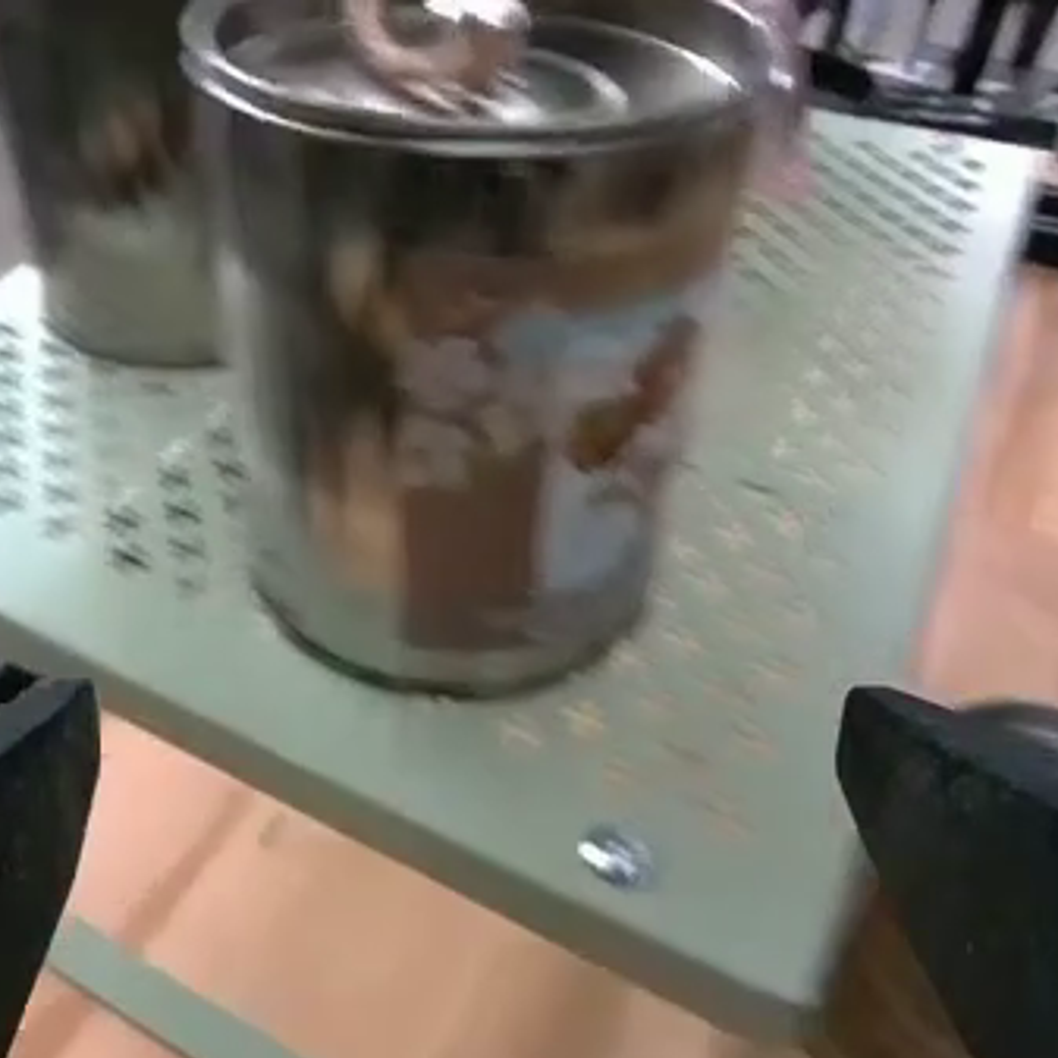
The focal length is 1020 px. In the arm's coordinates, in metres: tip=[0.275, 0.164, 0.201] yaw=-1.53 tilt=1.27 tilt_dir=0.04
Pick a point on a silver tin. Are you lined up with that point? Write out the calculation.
Silver tin: at (478, 237)
Where the gripper would land if lowered vertically: (466, 1002)
Error right in the image ≈ 0.002 m
Error up in the image ≈ 0.054 m
Image right, in the arm's axes = (cos(yaw), sin(yaw)) = (cos(-1.53), sin(-1.53)) = (0.041, -0.999)
Image up, in the arm's axes = (-sin(yaw), cos(yaw)) = (0.999, 0.041)
Move = error right · image right + error up · image up = 0.002 · (0.041, -0.999) + 0.054 · (0.999, 0.041) = (0.054, 0.000) m
Target = tip + move = (0.275, 0.164) + (0.054, 0.000) = (0.329, 0.164) m
Length of the move = √(0.054² + 0.000²) = 0.054 m
Lined up (within 0.02 m)? 0.054 ≥ 0.02, so no
